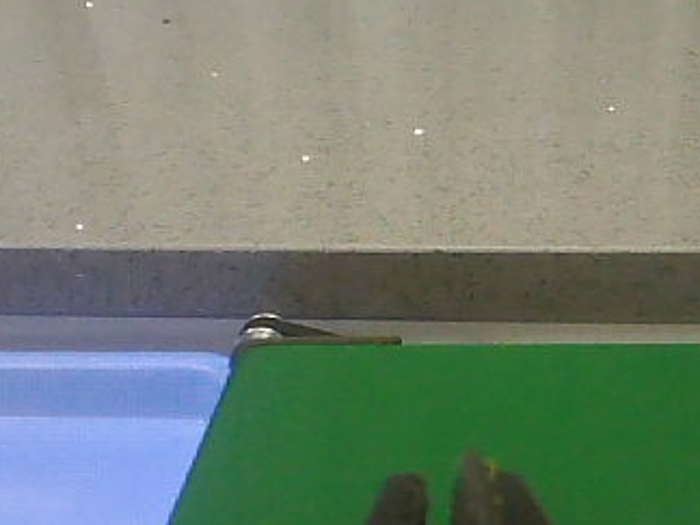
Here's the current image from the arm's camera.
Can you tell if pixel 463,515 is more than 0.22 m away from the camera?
No.

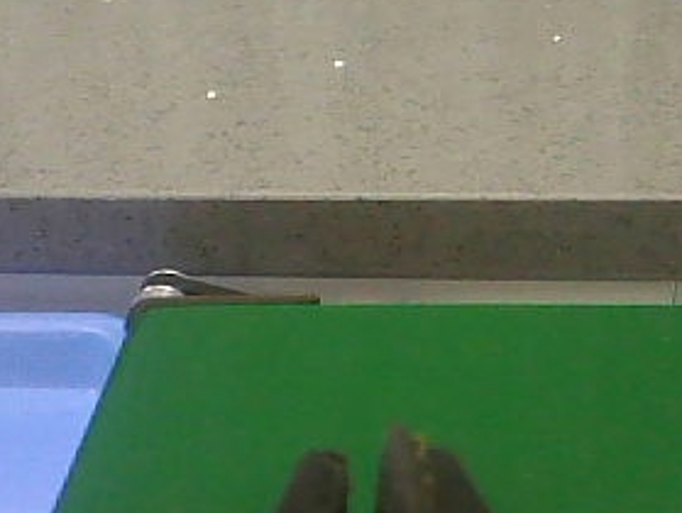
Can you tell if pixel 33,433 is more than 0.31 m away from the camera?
Yes.

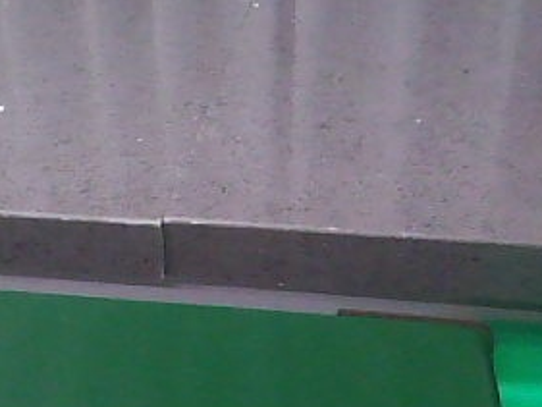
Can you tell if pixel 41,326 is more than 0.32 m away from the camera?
Yes.

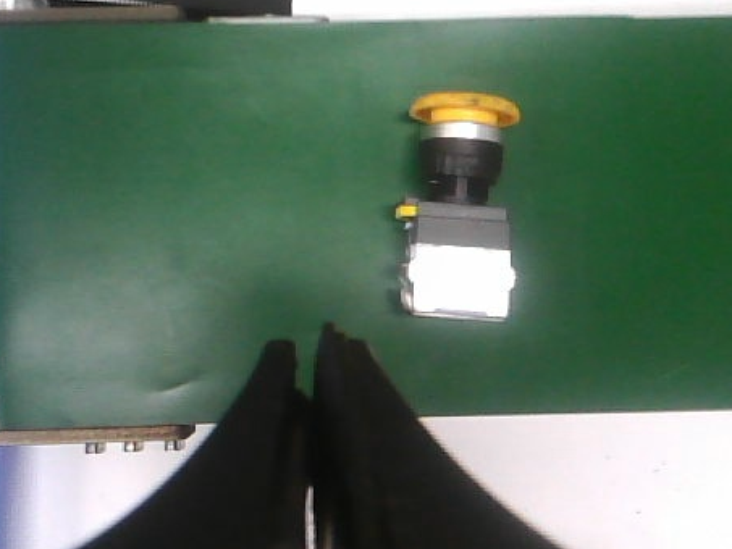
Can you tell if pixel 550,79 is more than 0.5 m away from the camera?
No.

